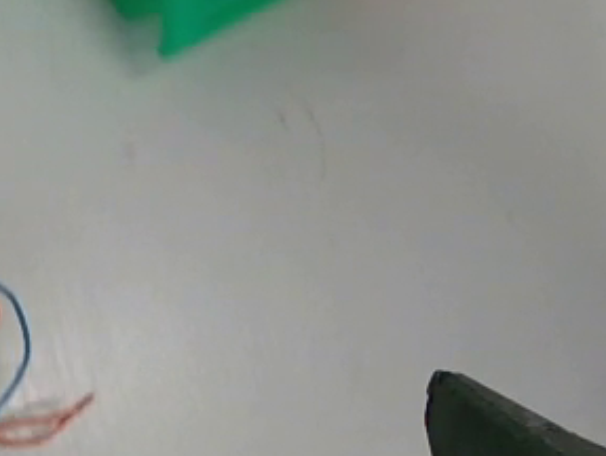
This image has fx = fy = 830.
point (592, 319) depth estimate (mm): 465
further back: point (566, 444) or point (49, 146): point (49, 146)
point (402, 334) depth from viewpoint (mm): 386
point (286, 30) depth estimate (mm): 386
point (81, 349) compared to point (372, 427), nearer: point (81, 349)
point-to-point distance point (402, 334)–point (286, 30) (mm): 148
